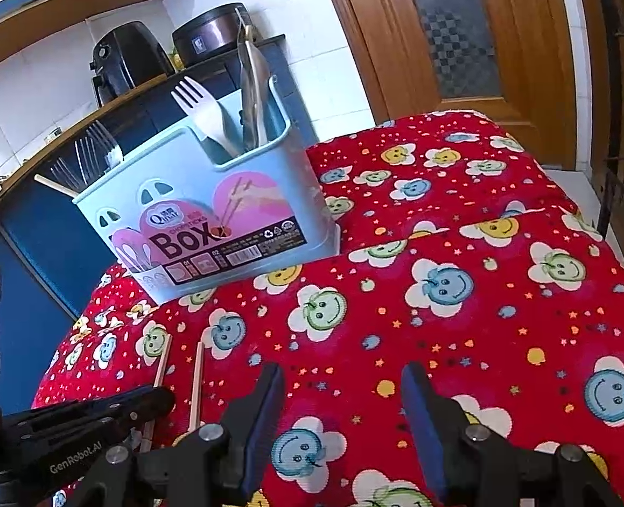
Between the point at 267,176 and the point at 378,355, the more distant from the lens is the point at 267,176.
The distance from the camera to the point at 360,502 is 0.107 m.
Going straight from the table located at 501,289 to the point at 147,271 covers 0.269 m.
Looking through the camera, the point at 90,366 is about 0.261 m away.
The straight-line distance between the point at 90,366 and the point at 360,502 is 0.286 m.
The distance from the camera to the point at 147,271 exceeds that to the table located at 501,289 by 0.107 m.
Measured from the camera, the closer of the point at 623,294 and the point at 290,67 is the point at 623,294.
